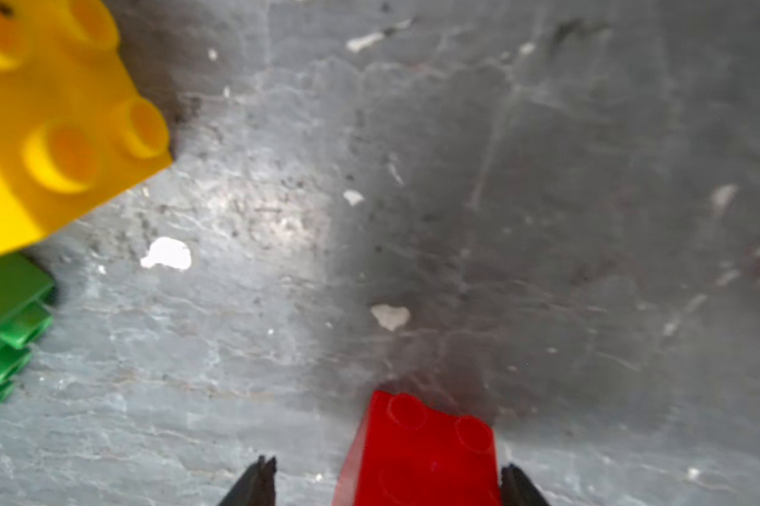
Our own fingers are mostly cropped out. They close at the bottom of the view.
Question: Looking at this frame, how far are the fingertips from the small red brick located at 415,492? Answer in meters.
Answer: Something like 0.011 meters.

